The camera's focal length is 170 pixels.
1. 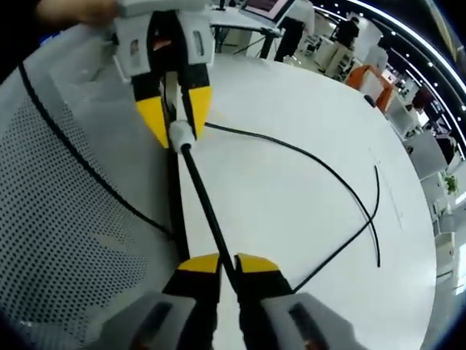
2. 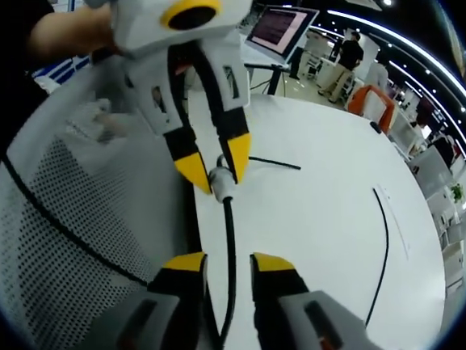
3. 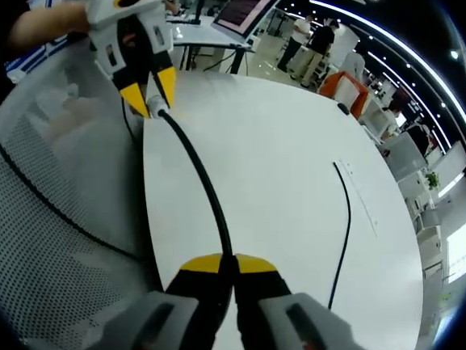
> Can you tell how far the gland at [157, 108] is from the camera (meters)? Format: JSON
{"result_m": 0.155}
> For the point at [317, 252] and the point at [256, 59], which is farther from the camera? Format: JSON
{"result": "point at [256, 59]"}
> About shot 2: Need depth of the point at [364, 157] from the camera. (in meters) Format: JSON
{"result_m": 0.494}
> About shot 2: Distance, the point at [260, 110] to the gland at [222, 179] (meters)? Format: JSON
{"result_m": 0.439}
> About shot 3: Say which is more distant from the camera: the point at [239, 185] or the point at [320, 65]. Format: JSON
{"result": "point at [320, 65]"}
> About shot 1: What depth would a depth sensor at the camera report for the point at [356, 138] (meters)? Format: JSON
{"result_m": 0.433}
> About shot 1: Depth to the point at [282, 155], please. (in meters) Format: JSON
{"result_m": 0.311}
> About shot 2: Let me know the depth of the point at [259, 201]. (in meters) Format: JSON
{"result_m": 0.306}
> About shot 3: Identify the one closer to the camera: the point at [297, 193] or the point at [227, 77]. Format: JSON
{"result": "point at [297, 193]"}
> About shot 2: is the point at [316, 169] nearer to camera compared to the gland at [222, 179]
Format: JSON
{"result": false}
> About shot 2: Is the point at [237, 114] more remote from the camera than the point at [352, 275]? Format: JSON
{"result": false}
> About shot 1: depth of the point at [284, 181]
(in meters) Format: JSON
{"result_m": 0.283}
